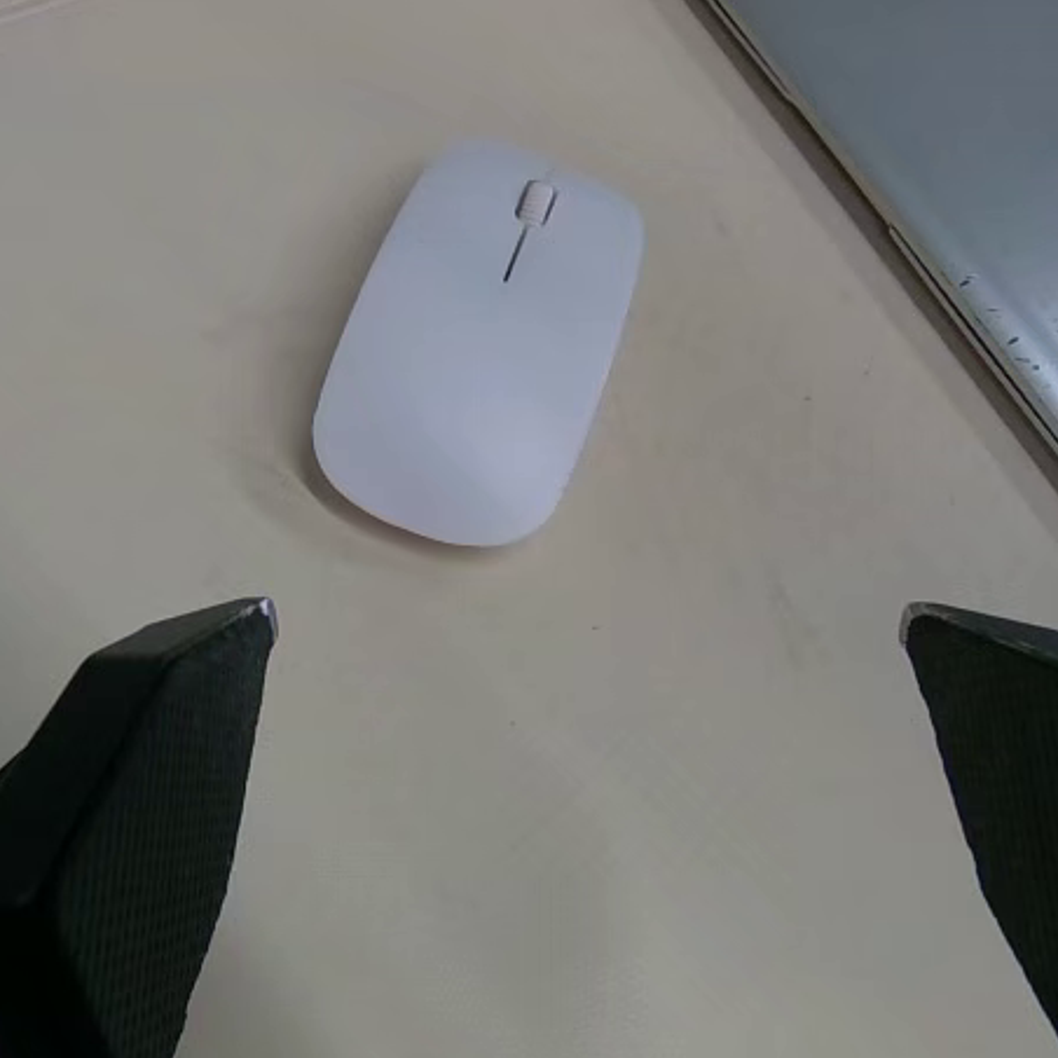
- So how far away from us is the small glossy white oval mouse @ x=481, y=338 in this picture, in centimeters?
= 18.6
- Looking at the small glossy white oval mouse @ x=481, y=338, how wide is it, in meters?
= 0.055
